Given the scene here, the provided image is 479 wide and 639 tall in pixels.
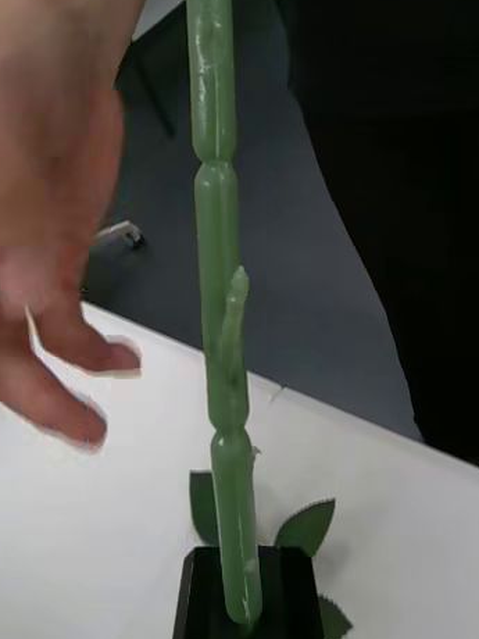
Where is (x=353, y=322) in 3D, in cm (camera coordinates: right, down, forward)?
(26.6, 0.6, 128.2)

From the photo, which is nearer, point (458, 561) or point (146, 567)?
point (458, 561)

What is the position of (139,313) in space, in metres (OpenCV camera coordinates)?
(-0.288, -0.020, 1.576)

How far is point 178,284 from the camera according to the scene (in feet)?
5.239

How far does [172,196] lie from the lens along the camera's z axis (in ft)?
6.126

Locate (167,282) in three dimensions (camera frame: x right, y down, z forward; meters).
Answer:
(-0.213, -0.111, 1.612)

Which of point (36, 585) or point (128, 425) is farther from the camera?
point (128, 425)

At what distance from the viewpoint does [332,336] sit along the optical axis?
50.28 inches

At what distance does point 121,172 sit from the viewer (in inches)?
81.28

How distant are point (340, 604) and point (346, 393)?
2.806 ft

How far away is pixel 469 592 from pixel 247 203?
1464mm

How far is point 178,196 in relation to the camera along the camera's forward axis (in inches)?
73.04

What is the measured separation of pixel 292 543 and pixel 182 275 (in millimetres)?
1309

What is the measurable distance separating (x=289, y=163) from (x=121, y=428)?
143.0cm

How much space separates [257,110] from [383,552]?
1.889 meters

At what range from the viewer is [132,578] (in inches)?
15.37

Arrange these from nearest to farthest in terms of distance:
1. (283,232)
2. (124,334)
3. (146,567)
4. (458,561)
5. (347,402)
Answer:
(458,561), (146,567), (124,334), (347,402), (283,232)

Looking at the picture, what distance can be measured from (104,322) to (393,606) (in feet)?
1.177

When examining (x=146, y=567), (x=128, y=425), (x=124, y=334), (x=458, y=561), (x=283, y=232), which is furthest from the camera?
(x=283, y=232)

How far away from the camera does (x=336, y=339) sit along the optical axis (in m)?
1.267

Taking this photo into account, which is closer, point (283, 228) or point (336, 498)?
point (336, 498)

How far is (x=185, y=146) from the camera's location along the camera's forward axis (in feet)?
6.673

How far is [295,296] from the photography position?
139.1 cm
